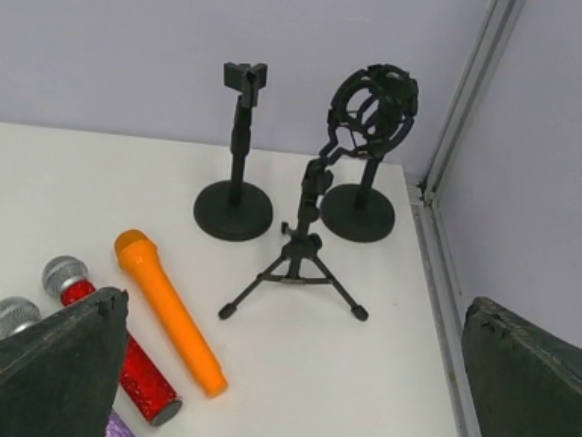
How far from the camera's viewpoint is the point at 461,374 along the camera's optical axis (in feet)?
2.28

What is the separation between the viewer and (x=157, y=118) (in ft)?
2.95

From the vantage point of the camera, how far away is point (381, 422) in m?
0.63

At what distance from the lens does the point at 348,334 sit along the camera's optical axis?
706mm

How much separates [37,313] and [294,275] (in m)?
0.29

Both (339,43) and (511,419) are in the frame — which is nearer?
(511,419)

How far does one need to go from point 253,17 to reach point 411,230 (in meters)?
0.37

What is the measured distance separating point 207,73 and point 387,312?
0.42 m

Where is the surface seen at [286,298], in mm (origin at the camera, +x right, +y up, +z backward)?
(-5, -100, -733)

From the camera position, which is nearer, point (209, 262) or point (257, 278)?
point (257, 278)

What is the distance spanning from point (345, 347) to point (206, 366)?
17.0 centimetres

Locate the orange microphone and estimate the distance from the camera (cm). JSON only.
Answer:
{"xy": [168, 312], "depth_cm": 65.6}

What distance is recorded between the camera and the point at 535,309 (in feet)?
2.08

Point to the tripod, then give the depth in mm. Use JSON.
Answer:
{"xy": [298, 256], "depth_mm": 691}

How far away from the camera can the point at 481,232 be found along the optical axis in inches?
31.11

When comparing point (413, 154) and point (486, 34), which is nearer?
point (486, 34)

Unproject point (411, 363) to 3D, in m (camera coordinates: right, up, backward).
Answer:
(0.142, -0.171, -0.689)

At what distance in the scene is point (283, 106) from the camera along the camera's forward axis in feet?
2.91

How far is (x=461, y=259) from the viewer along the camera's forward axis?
2.755 feet
